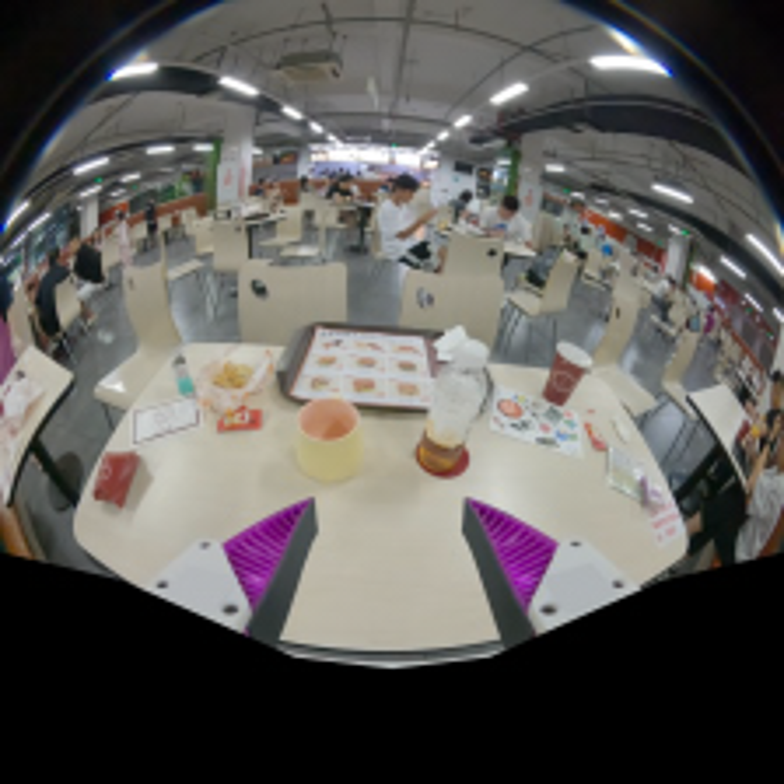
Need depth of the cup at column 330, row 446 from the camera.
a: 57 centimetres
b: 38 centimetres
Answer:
b: 38 centimetres
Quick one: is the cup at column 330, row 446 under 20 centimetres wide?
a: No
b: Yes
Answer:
b: Yes
